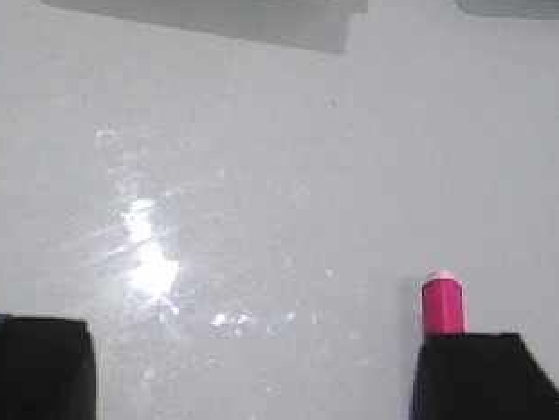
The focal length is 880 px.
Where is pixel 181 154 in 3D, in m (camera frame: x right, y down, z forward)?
(-0.043, -0.024, 0.383)

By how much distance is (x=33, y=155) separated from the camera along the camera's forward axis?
376 mm

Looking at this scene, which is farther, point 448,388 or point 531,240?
point 531,240

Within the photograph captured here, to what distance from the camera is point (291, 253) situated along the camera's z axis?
360mm

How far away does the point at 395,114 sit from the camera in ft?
1.323

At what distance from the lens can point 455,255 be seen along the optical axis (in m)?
0.365

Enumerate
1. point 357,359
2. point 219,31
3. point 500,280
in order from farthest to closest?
point 219,31
point 500,280
point 357,359

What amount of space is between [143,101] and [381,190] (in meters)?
0.114

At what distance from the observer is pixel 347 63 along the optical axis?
0.418 metres

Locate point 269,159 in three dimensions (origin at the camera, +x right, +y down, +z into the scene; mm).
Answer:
(-4, -22, 384)

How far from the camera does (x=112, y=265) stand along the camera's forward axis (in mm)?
350

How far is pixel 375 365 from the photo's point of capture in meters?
0.336

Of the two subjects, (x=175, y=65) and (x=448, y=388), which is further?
(x=175, y=65)

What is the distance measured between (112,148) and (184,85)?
0.048 meters

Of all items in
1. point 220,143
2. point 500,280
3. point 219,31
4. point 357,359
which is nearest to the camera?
point 357,359

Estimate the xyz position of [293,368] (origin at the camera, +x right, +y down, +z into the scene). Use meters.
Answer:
(0.005, 0.059, 0.333)

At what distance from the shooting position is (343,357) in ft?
1.105

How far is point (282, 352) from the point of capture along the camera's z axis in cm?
33.6

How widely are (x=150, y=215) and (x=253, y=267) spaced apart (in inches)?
1.92

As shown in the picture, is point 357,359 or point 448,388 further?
point 357,359

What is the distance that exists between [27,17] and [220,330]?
0.188 metres

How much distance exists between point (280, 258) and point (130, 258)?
0.197ft
